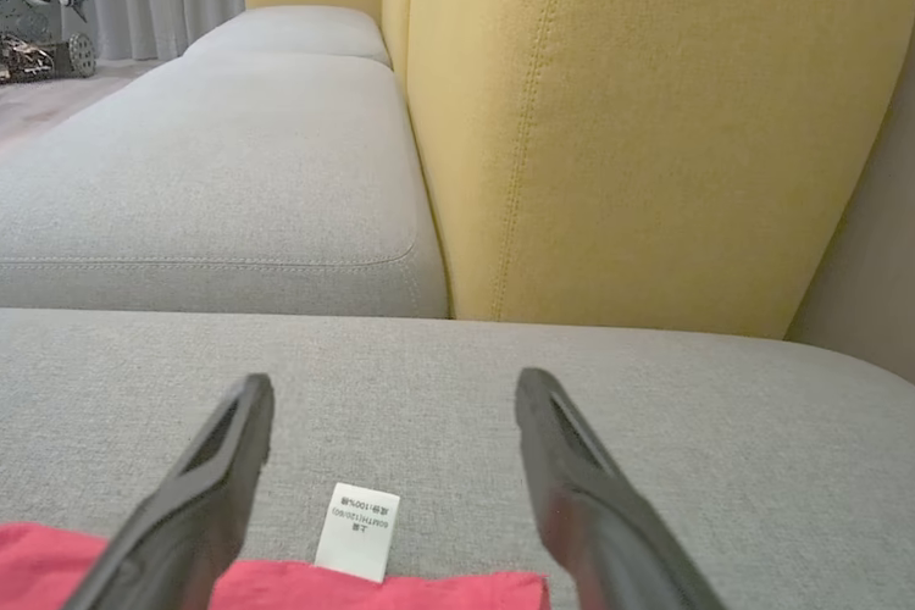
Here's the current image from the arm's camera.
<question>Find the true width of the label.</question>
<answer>2.8 centimetres wide.</answer>
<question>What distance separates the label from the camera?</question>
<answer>Looks like 23.2 centimetres.</answer>
